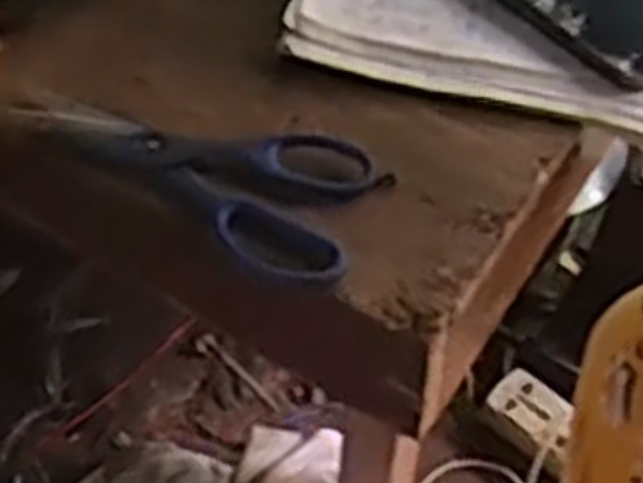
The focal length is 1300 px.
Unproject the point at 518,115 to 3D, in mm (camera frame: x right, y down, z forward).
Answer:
(105, -67, 699)

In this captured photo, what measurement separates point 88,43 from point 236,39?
0.280 ft

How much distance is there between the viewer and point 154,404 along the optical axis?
96.9 cm

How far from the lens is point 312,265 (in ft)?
2.07

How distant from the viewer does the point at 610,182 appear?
0.96 meters

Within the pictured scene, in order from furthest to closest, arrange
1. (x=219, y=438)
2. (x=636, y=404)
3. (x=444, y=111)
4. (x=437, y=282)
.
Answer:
1. (x=219, y=438)
2. (x=444, y=111)
3. (x=437, y=282)
4. (x=636, y=404)

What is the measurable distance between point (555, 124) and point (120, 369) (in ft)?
1.41

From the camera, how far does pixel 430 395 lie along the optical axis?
672 mm

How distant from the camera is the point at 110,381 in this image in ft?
3.22

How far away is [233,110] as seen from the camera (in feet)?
2.29

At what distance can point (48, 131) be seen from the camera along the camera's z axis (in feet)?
2.19

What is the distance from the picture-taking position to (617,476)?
458 millimetres

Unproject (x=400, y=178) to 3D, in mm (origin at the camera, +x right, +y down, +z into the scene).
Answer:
(40, -32, 667)

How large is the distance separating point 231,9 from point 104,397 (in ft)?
1.16

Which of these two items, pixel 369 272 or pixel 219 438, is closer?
pixel 369 272

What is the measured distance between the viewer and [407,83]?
0.71 m

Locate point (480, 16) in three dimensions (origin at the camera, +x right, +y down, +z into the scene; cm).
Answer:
(9.0, -12.8, 74.3)

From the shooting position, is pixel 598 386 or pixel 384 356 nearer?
pixel 598 386

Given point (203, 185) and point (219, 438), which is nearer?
point (203, 185)

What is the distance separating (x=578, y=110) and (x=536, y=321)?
33.8 centimetres

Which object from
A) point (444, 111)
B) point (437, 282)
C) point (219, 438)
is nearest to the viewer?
point (437, 282)

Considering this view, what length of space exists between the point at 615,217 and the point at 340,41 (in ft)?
1.06

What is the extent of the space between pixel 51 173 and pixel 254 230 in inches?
4.78
